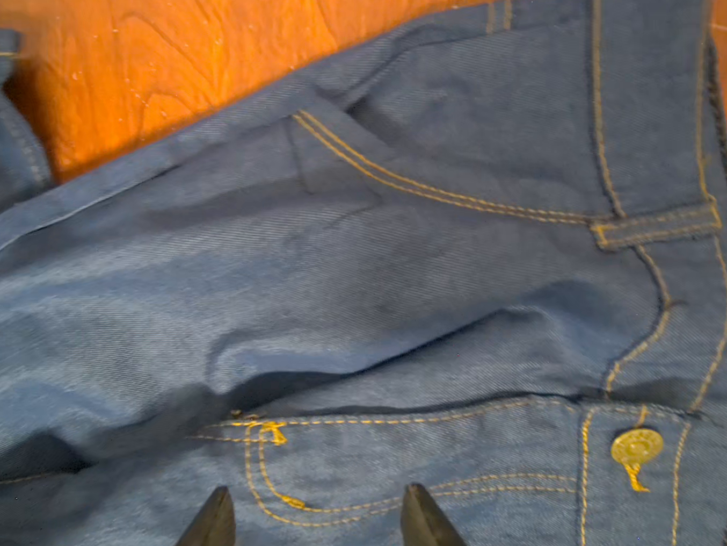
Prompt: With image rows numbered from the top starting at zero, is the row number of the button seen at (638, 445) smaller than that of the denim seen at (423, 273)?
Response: No

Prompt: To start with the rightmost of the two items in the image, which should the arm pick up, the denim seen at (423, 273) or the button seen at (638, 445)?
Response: The button

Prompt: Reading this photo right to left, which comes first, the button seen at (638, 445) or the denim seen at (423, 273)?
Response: The button

